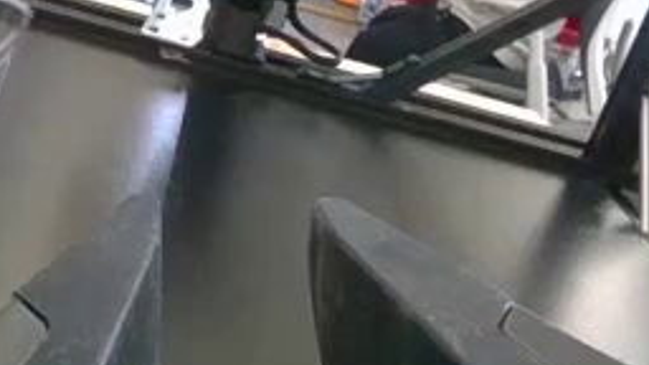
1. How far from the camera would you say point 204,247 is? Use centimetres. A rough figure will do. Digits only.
42
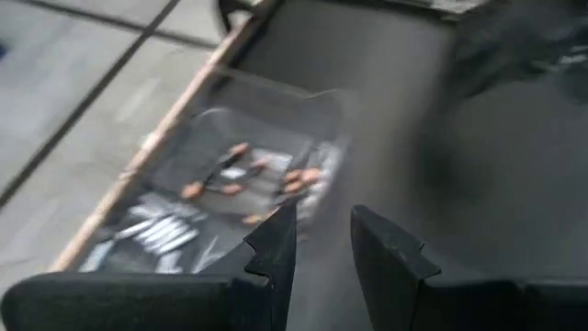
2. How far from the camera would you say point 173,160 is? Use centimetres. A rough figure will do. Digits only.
43
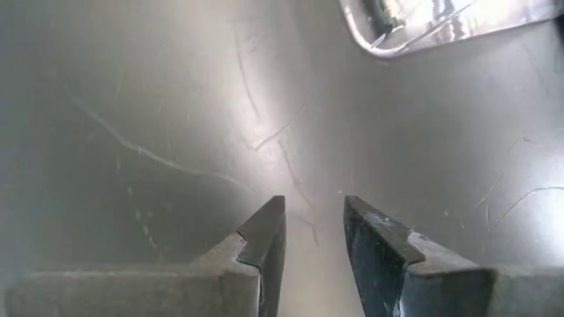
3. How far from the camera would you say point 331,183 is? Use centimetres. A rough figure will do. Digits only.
19
